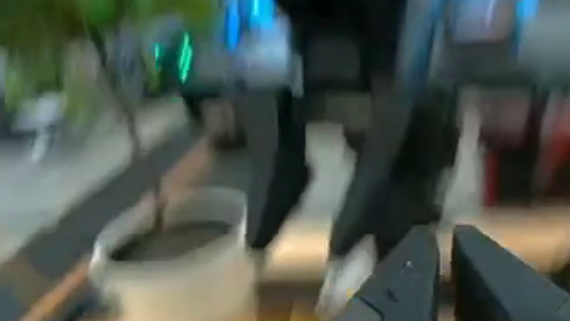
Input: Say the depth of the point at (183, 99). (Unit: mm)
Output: I'd estimate 289mm.
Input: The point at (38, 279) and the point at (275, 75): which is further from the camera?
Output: The point at (38, 279) is the more distant one.
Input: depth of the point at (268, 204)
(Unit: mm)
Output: Roughly 240mm from the viewpoint.
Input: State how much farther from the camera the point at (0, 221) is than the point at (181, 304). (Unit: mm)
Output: 2813mm, approximately.
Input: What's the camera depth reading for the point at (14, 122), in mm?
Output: 4606mm.
